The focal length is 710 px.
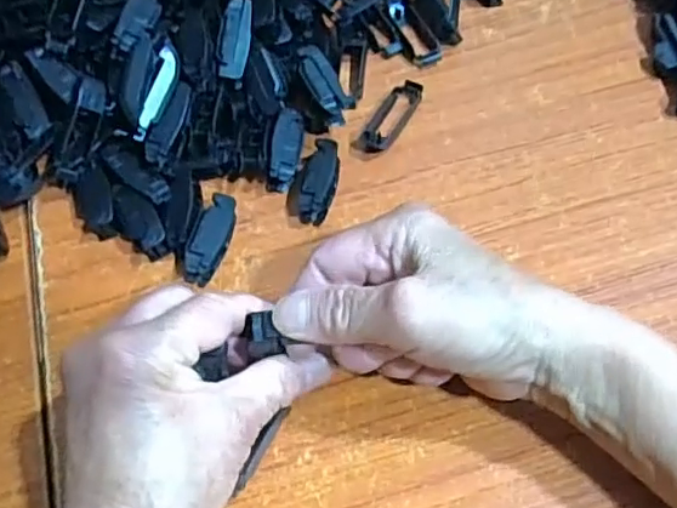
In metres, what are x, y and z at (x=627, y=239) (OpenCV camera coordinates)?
(0.152, -0.008, 0.368)

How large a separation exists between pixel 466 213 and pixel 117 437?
215 millimetres

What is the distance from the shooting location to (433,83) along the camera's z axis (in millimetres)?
437

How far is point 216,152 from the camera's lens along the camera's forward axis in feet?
1.314

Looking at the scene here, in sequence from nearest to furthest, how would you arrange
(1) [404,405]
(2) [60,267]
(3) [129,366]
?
1. (3) [129,366]
2. (1) [404,405]
3. (2) [60,267]

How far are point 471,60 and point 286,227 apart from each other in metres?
0.163

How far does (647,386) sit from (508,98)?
21.8 cm

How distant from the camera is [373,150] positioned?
40.9cm

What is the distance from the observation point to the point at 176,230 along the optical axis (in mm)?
374

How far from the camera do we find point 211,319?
29.0 cm

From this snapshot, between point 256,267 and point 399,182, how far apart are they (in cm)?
9.4

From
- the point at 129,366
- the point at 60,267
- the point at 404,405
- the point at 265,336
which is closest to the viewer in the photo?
the point at 129,366

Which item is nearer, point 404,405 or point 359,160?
point 404,405

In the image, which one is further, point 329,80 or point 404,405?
point 329,80

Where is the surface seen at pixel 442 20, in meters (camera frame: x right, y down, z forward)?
(0.066, -0.148, 0.450)

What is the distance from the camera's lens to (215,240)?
1.213ft

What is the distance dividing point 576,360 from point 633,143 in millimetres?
188

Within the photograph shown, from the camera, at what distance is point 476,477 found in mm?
310

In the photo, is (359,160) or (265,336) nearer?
(265,336)

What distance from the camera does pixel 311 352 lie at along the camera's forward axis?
313 millimetres

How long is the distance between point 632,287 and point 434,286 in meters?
0.145

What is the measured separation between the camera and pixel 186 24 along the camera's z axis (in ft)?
1.321

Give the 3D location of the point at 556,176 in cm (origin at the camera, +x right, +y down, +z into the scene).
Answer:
(12.1, -4.3, 39.2)
